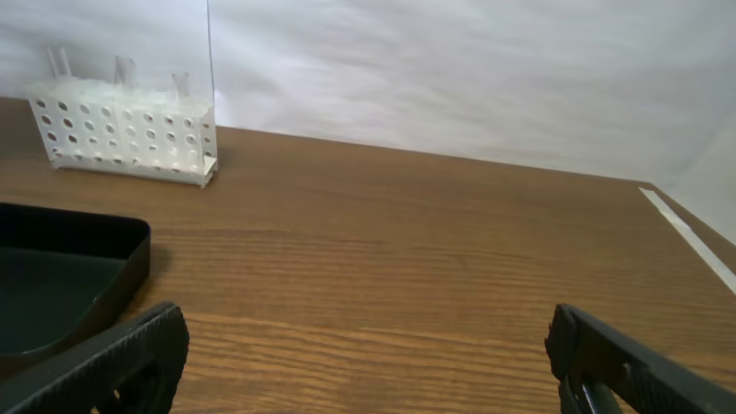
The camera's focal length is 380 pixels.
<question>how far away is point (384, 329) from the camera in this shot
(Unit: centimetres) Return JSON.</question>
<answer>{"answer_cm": 31.2}</answer>
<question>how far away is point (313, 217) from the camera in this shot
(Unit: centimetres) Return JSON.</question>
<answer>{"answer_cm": 43.1}</answer>
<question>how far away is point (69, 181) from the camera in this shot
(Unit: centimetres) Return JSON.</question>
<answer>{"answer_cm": 41.7}</answer>
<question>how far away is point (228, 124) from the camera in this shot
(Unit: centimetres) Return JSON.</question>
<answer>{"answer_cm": 60.4}</answer>
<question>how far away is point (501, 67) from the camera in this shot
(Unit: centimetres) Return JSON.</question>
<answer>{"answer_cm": 57.1}</answer>
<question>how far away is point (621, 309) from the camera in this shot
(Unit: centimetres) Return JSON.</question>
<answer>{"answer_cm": 38.0}</answer>
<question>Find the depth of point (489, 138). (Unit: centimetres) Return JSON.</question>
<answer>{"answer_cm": 63.5}</answer>
